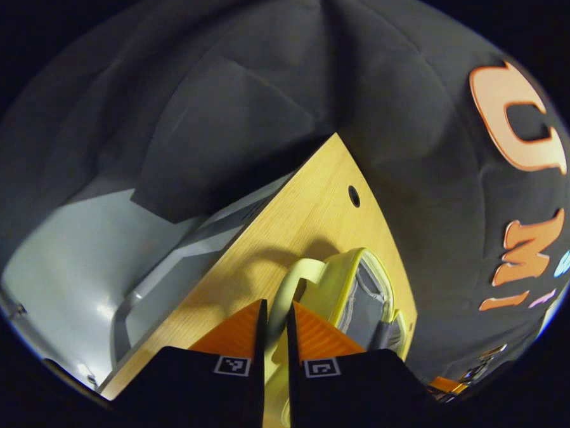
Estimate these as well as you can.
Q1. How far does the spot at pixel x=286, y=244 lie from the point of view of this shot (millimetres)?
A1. About 238 mm.

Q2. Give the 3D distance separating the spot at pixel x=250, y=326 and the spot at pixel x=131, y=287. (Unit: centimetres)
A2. About 99.2 cm.

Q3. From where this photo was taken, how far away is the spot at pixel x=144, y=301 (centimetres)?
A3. About 71.0 cm.

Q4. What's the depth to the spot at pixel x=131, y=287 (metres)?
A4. About 0.707 m.

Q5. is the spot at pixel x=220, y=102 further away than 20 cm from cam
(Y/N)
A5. Y.

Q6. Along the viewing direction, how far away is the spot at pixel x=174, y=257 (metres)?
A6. About 0.865 m.

